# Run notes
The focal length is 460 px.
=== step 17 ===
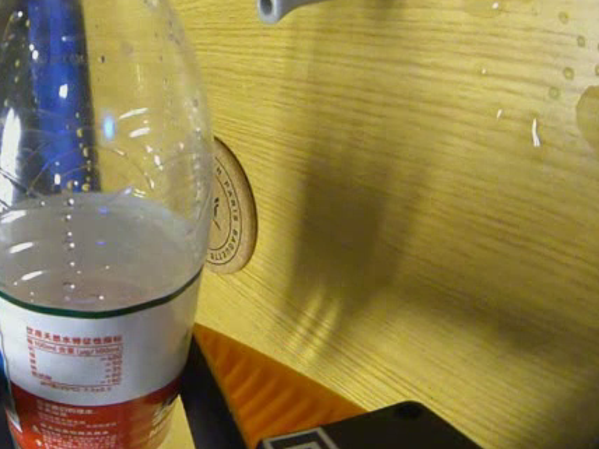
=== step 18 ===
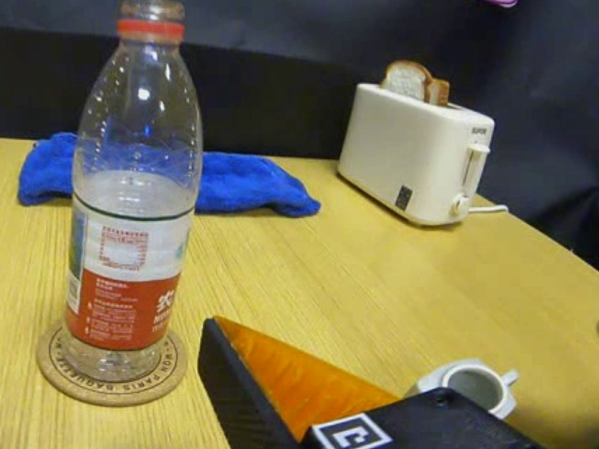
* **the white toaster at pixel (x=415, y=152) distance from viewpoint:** 533 mm
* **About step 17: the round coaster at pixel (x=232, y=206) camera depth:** 253 mm
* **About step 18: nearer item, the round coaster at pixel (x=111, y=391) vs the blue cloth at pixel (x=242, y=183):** the round coaster
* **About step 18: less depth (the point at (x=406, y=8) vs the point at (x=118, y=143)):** the point at (x=118, y=143)
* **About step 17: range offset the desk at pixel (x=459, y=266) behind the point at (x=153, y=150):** 73 mm
